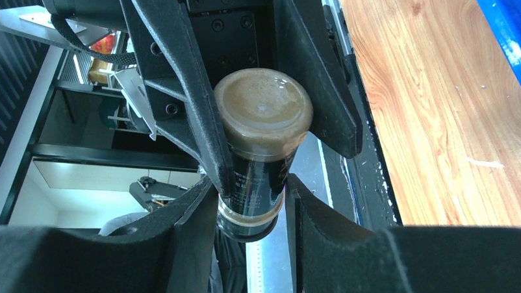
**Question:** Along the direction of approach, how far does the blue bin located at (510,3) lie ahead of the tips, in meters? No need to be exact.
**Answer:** 0.11m

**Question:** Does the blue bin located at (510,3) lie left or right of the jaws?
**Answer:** right

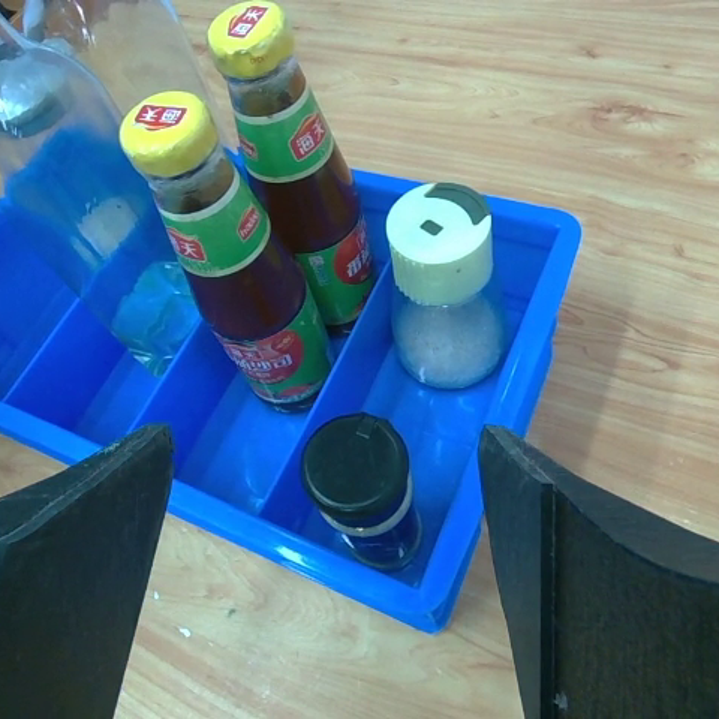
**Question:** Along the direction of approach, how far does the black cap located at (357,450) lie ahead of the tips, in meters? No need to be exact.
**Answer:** 0.05m

